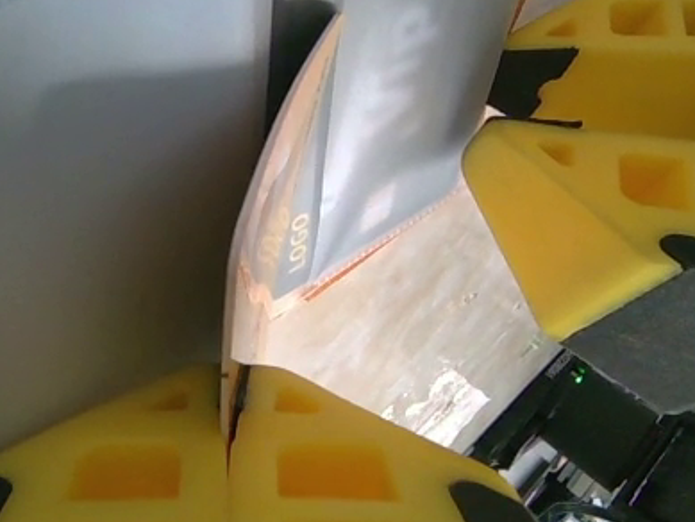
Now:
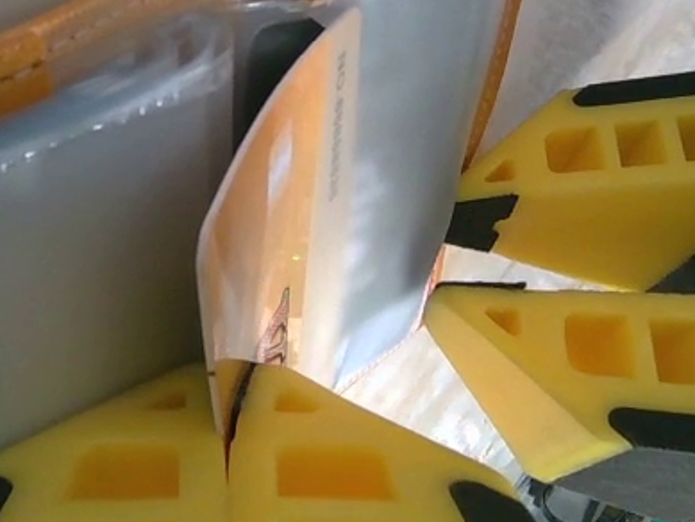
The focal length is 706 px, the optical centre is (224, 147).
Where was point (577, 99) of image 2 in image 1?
out of view
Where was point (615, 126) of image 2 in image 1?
[683, 2]
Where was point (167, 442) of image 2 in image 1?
on the gripper
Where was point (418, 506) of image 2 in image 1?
on the gripper
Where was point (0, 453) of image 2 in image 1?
on the gripper
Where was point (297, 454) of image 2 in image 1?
on the gripper
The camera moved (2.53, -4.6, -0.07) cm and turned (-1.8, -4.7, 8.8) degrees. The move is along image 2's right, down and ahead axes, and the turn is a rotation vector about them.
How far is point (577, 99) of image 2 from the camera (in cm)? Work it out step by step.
In image 1: out of view, so can't triangulate
Estimated depth ≈ 14.6 cm
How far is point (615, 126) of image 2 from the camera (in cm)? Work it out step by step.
In image 1: (683, 2)
Lens distortion: too large to triangulate
Estimated depth ≈ 14.0 cm
